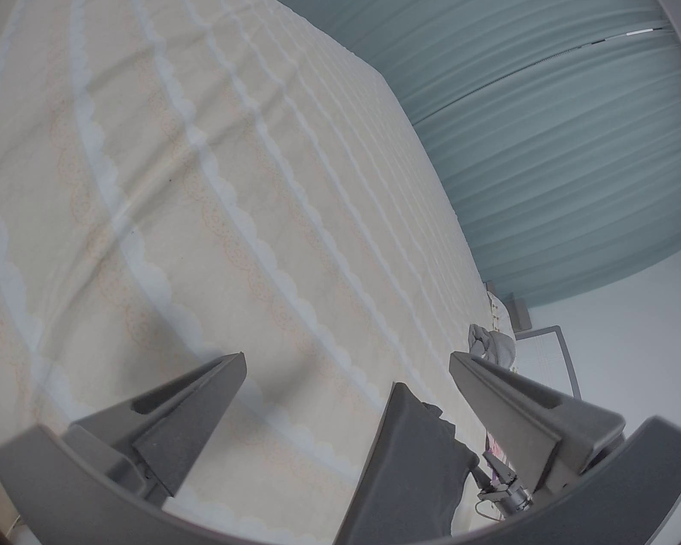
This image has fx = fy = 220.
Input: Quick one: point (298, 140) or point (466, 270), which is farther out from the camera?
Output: point (466, 270)
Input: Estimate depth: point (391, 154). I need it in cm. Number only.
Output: 49.3
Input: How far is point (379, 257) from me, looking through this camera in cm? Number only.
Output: 29.8
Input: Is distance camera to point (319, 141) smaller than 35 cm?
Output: Yes.
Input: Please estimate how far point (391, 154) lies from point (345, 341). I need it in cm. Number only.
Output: 47.1
